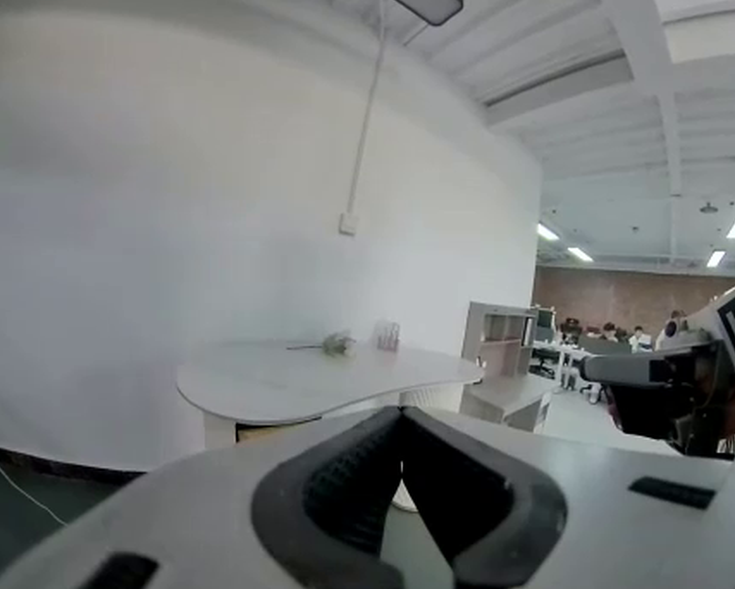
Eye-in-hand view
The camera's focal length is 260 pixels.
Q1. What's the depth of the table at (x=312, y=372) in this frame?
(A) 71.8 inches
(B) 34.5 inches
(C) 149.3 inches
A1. (B)

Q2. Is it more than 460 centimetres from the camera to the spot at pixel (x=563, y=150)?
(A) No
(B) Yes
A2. (A)

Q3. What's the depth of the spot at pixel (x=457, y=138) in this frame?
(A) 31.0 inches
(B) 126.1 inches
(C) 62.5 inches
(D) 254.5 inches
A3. (C)

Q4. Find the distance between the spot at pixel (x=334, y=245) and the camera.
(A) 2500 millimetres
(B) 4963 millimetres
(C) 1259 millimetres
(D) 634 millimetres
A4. (C)

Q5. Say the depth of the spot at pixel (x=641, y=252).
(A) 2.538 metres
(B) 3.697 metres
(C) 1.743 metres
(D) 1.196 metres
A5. (B)

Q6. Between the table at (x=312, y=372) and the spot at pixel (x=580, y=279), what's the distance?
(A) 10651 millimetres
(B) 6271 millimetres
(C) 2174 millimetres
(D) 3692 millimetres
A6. (B)

